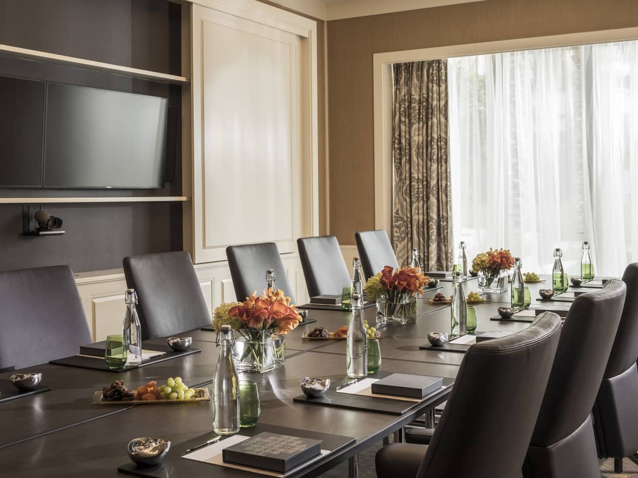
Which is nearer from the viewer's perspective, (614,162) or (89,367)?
(89,367)

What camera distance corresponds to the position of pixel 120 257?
502cm

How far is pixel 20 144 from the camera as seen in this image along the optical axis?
4161mm

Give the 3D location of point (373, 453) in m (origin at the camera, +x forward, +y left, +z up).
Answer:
(3.64, -0.26, -1.04)

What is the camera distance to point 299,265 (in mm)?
6392

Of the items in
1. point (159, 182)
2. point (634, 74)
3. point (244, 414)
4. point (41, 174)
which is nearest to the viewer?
point (244, 414)

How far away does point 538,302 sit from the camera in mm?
3585

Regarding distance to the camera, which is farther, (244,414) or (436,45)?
(436,45)

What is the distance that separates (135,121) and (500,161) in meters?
3.24

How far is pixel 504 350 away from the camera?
1273mm

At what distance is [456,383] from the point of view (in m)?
1.29

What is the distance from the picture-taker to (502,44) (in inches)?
239

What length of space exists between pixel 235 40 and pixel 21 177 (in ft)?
6.89

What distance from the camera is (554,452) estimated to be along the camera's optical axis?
1904 mm

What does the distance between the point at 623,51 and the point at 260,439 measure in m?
5.64

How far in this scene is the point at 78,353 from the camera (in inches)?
107

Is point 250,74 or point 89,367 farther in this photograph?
point 250,74

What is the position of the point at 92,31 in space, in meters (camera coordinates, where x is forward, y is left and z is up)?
(4.78, 1.46, 1.34)

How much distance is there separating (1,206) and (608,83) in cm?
475

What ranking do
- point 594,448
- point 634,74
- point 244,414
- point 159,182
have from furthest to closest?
1. point 634,74
2. point 159,182
3. point 594,448
4. point 244,414

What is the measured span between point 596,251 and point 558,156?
2.82 ft

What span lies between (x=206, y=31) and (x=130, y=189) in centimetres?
128

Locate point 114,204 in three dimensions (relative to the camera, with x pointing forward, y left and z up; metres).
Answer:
(4.97, 1.37, 0.23)
